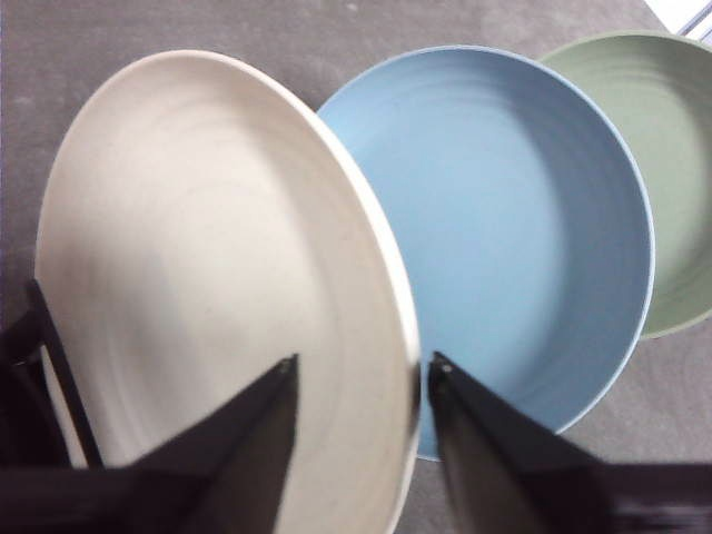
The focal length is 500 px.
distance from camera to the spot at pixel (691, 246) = 0.33 m.
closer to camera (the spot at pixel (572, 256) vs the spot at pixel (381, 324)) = The spot at pixel (381, 324).
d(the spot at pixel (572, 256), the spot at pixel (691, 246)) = 0.15 m.
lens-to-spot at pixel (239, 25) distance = 0.43 m.
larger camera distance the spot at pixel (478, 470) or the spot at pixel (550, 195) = The spot at pixel (550, 195).
